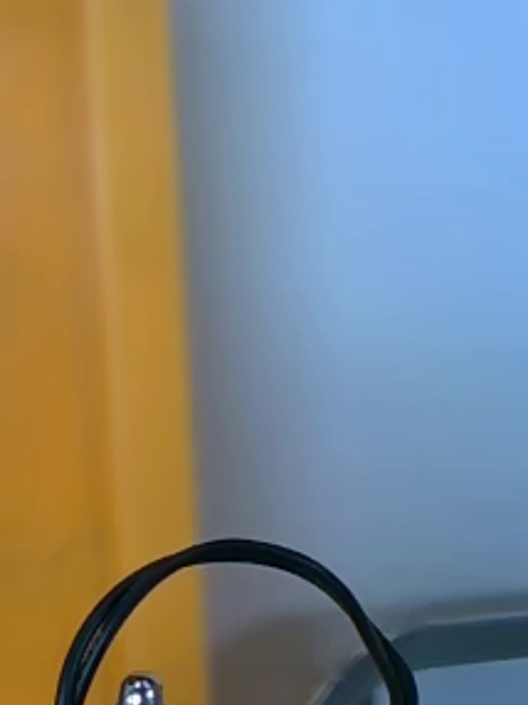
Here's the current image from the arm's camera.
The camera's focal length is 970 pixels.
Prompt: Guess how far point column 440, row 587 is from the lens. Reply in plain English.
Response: The distance from the camera to point column 440, row 587 is 276 mm.

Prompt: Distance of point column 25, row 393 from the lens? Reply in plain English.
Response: The range from the camera to point column 25, row 393 is 250 mm.

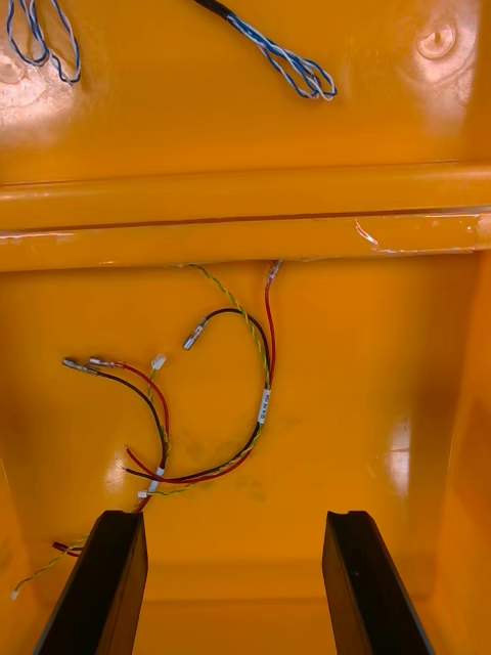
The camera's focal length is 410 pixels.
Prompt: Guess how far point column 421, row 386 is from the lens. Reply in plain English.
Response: The distance from the camera to point column 421, row 386 is 248 mm.

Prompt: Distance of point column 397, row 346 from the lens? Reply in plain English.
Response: The range from the camera to point column 397, row 346 is 240 mm.

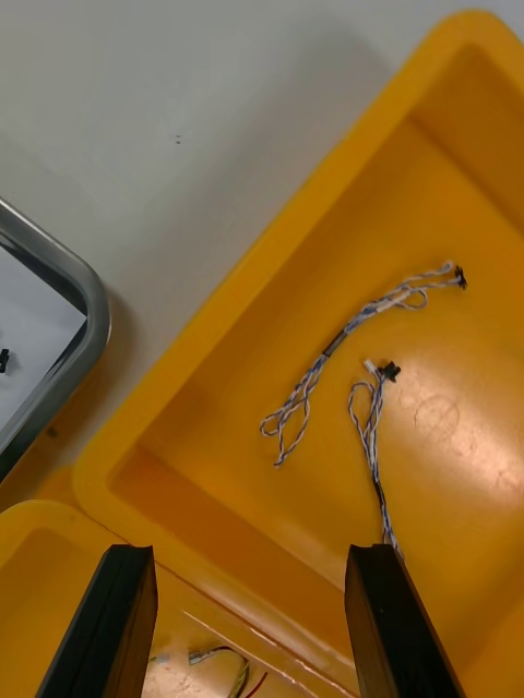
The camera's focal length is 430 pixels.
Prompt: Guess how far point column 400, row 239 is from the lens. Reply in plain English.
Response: The distance from the camera to point column 400, row 239 is 274 mm.

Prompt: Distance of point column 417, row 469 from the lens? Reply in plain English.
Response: The range from the camera to point column 417, row 469 is 294 mm.

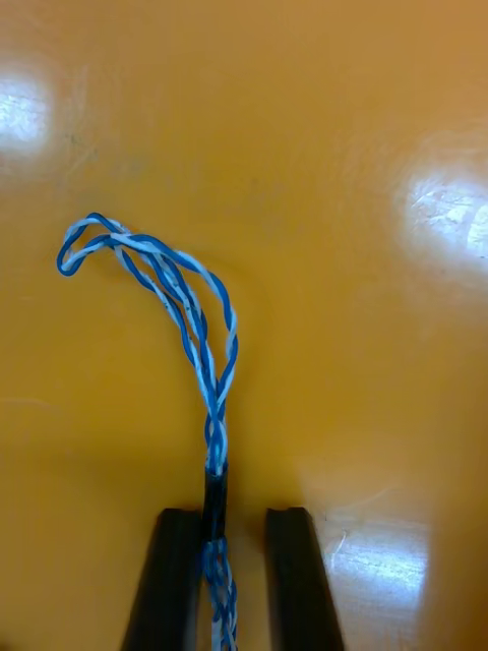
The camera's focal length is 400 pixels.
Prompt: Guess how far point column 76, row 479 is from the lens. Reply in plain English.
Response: The distance from the camera to point column 76, row 479 is 96 mm.

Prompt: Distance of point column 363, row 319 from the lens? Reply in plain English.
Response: The range from the camera to point column 363, row 319 is 90 mm.

